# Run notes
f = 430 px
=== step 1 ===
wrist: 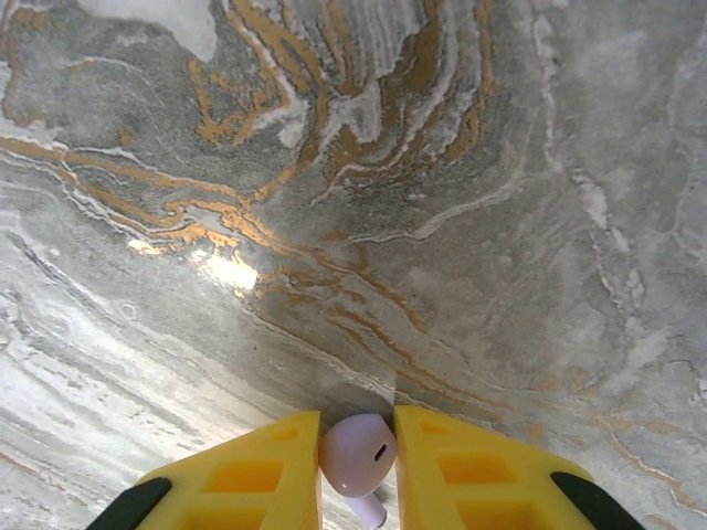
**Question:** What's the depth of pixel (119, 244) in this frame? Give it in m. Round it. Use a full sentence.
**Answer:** By my estimate, pixel (119, 244) is 0.08 m from the camera.

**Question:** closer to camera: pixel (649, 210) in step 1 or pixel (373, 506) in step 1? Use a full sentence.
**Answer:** Of pixel (649, 210) in step 1 and pixel (373, 506) in step 1, the lower depth value goes to pixel (649, 210) in step 1.

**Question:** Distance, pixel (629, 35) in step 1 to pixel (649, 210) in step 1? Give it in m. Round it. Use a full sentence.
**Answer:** The segment joining pixel (629, 35) in step 1 and pixel (649, 210) in step 1 has a length of 0.03 m.

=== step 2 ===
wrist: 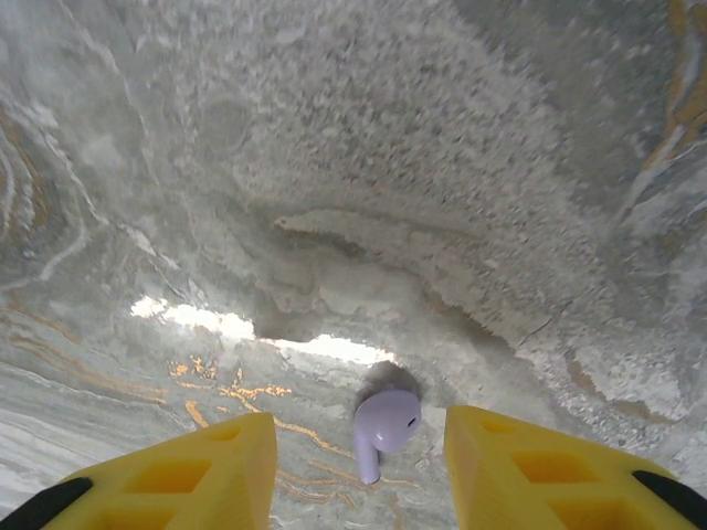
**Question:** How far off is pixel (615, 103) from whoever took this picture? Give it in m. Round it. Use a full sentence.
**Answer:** Pixel (615, 103) sits 0.09 m from the camera.

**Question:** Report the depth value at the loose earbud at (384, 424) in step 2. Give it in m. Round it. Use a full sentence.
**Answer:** The distance between the camera and the loose earbud at (384, 424) in step 2 comes out to 0.11 m.

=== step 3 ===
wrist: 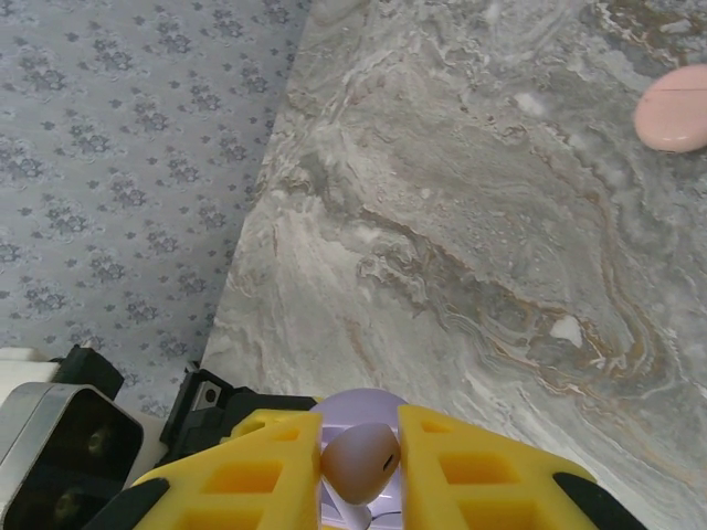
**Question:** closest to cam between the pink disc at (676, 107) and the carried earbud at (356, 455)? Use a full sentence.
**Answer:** Between the pink disc at (676, 107) and the carried earbud at (356, 455), the one that comes first in depth is the carried earbud.

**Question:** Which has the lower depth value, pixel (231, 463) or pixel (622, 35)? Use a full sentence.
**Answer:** In the depth comparison of pixel (231, 463) and pixel (622, 35), the closer one is pixel (231, 463).

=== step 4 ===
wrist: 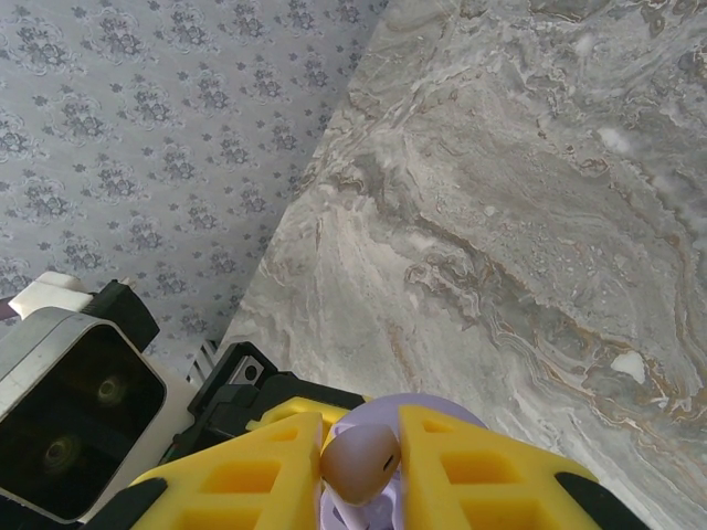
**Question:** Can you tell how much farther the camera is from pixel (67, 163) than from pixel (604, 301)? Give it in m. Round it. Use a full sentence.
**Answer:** Measured from the camera, pixel (67, 163) sits behind pixel (604, 301) by 0.24 m.

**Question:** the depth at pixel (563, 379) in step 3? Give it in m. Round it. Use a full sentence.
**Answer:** The range from the camera to pixel (563, 379) in step 3 is 0.28 m.

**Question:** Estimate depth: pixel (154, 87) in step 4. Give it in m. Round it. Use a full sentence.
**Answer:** The camera sees pixel (154, 87) in step 4 at a depth of 0.58 m.

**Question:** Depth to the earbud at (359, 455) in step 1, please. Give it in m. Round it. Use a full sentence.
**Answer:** The depth of the earbud at (359, 455) in step 1 is 0.08 m.

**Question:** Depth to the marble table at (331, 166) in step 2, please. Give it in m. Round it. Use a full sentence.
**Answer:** Relative to the camera, the marble table at (331, 166) in step 2 sits at a depth of 0.10 m.

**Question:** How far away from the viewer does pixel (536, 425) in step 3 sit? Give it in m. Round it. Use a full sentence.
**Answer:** The distance between the lens and pixel (536, 425) in step 3 is 0.29 m.

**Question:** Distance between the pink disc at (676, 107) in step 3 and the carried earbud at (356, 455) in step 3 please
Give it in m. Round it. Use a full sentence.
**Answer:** The segment joining the pink disc at (676, 107) in step 3 and the carried earbud at (356, 455) in step 3 has a length of 0.27 m.

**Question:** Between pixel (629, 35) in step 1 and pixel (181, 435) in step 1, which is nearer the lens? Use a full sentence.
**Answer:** Comparing pixel (181, 435) in step 1 and pixel (629, 35) in step 1, the smaller distance from the camera belongs to pixel (629, 35) in step 1.

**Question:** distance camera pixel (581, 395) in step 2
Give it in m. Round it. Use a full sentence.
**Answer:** Pixel (581, 395) in step 2 has a depth from the camera of 0.12 m.

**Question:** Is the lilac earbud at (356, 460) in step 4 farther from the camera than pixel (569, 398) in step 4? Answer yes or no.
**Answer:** no

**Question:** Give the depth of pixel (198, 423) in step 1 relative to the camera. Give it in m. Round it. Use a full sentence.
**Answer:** Pixel (198, 423) in step 1 lies at roughly 0.10 m from the camera.

